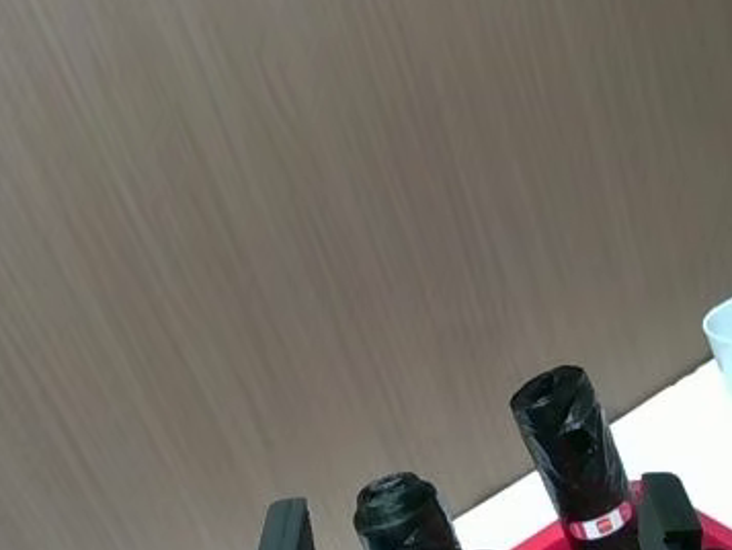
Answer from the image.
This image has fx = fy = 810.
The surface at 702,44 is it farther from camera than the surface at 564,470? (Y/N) Y.
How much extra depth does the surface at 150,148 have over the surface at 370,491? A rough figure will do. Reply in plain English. Behind the surface at 370,491, at a greater camera distance, sits the surface at 150,148, by 12cm.
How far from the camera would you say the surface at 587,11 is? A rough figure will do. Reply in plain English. Looking through the camera, the surface at 587,11 is about 59cm away.
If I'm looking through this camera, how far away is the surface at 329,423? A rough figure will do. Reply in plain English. The surface at 329,423 appears at a camera distance of 57cm.
